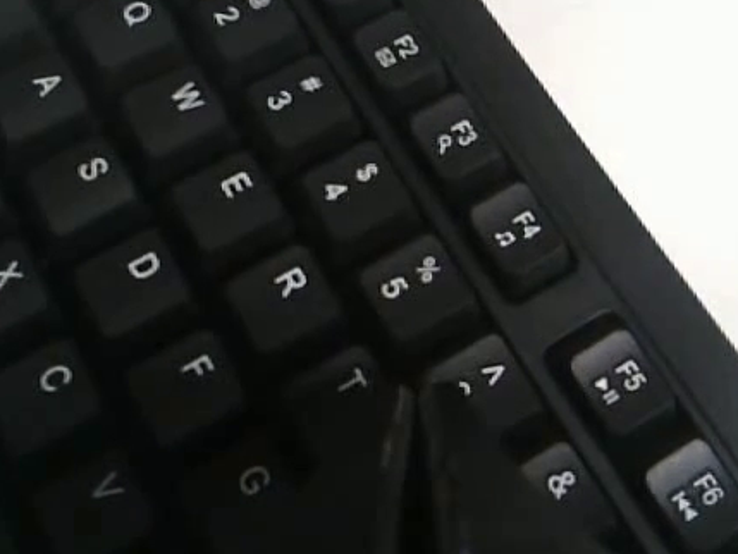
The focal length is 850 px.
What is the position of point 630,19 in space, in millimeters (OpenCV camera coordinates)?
(52, -51, 166)

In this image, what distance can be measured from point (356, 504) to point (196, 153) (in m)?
0.079

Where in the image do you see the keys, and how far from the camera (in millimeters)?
[138,269], 137 millimeters

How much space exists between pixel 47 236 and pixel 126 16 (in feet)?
0.138

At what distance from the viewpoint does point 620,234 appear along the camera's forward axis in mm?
138

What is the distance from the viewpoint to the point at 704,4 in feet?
0.548

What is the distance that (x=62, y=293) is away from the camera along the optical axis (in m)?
0.137

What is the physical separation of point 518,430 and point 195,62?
0.084 m

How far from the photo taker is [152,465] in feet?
0.423

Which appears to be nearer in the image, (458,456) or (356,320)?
(458,456)

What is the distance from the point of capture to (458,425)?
10.1 centimetres

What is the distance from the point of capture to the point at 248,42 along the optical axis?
0.486 feet

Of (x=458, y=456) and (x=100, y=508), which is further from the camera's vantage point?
(x=100, y=508)

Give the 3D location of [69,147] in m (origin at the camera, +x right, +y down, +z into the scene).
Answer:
(-0.050, -0.022, 0.144)

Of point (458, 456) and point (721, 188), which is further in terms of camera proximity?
point (721, 188)

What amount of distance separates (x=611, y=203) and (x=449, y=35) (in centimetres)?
4.2

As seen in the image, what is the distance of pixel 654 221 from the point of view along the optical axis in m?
0.155

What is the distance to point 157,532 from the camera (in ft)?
0.413
